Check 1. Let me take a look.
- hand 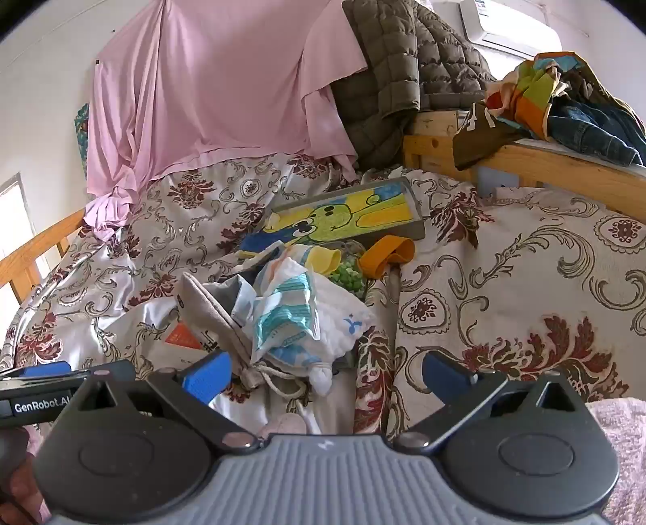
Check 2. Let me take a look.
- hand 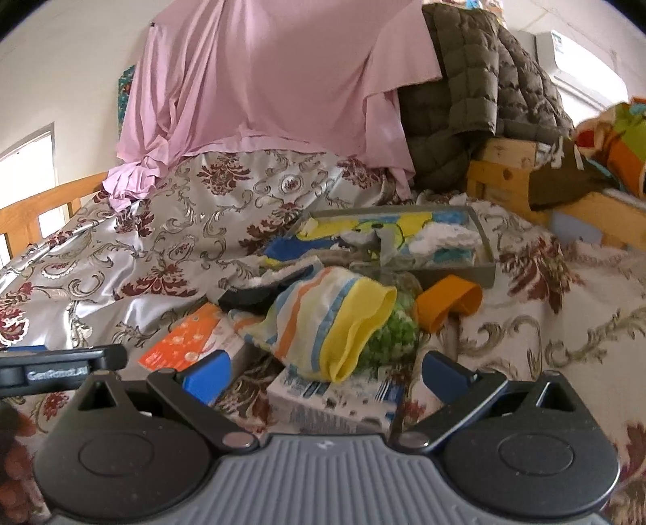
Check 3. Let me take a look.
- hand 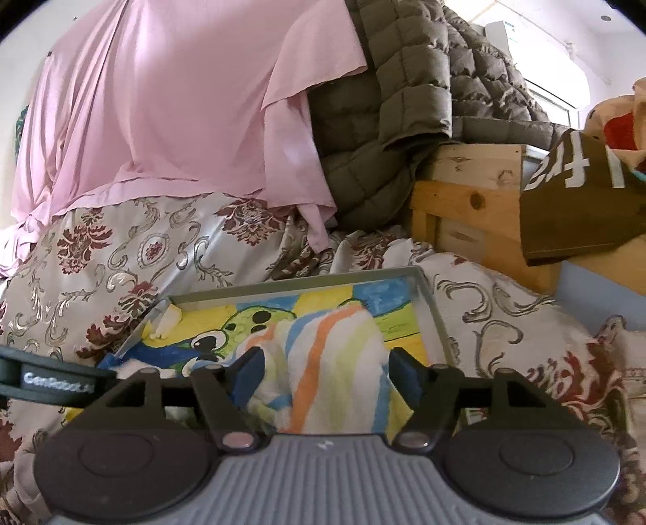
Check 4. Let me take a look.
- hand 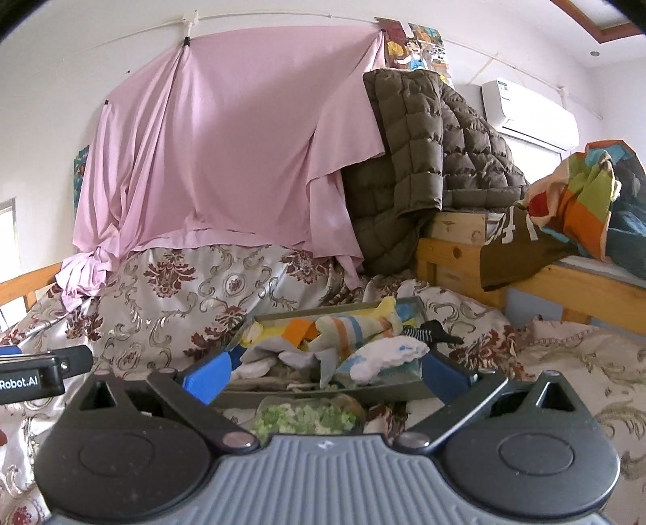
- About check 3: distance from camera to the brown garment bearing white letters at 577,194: 8.0 inches.
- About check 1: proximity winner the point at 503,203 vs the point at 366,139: The point at 503,203.
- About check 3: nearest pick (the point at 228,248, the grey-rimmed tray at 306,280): The grey-rimmed tray at 306,280.
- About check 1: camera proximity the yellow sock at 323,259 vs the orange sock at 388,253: The yellow sock.
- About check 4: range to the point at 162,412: 2.8 inches.
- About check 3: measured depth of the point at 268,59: 29.1 inches.
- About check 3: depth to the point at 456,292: 11.5 inches.
